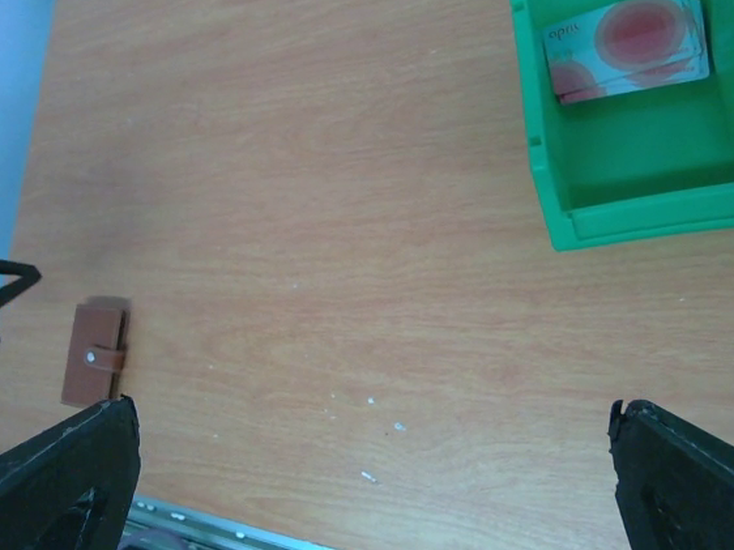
Input: distance from camera to the green bin near column 682, row 157? Answer in a sentence.
Output: Seen from the camera, the green bin near column 682, row 157 lies at a depth of 32.8 cm.
Input: Should you shift left or right to be lined up with the green bin near column 682, row 157? Answer in a sentence.
Output: In this image, the green bin near column 682, row 157 sits on the gripper's right.
